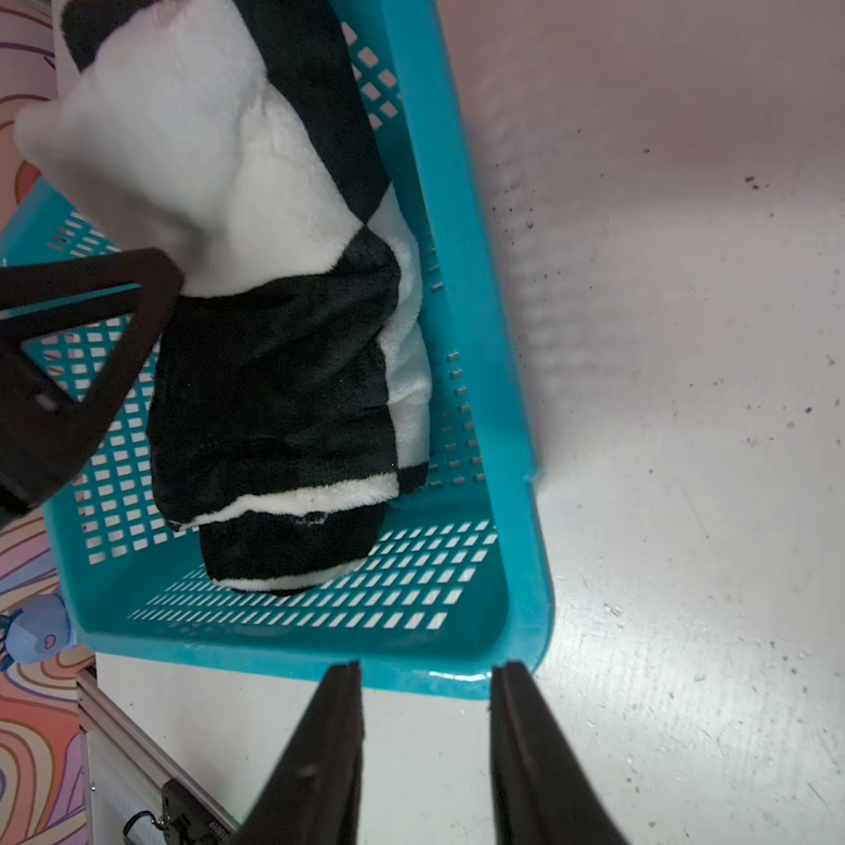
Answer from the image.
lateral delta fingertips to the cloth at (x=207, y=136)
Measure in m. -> 0.094 m to the left.
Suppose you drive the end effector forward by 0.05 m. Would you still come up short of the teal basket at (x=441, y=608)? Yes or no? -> Yes.
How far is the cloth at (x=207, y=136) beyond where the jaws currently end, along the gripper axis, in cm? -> 14.7 cm.
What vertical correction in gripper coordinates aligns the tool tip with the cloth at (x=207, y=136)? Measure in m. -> 0.098 m up.
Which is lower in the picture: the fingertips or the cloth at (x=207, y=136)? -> The fingertips.
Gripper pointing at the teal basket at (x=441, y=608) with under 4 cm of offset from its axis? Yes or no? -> No.
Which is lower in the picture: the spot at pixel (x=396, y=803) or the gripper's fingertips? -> The spot at pixel (x=396, y=803).
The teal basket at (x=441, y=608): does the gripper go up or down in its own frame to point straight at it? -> Down.
